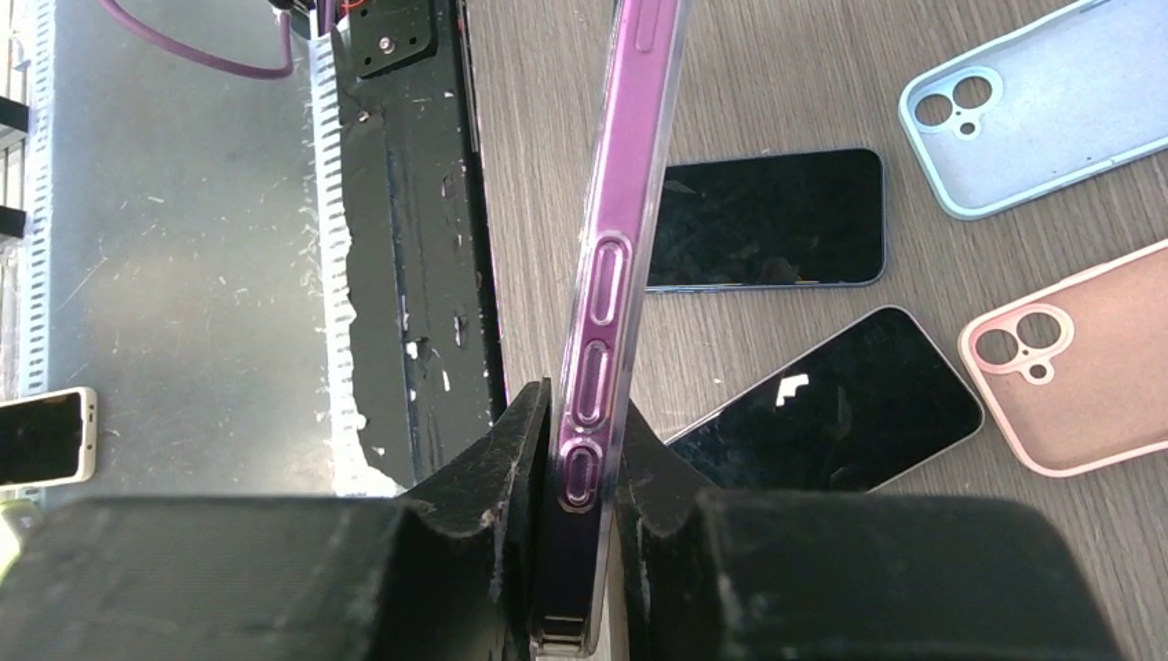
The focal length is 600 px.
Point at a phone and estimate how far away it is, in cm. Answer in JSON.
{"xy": [767, 219], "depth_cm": 31.1}
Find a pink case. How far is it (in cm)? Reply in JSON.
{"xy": [1076, 398], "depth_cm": 25.6}
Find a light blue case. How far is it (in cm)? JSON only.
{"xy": [1068, 120], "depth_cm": 26.8}
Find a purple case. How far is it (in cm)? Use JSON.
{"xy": [590, 406], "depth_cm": 8.8}
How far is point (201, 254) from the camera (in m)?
0.482
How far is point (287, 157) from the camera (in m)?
0.458
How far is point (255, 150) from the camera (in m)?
0.473
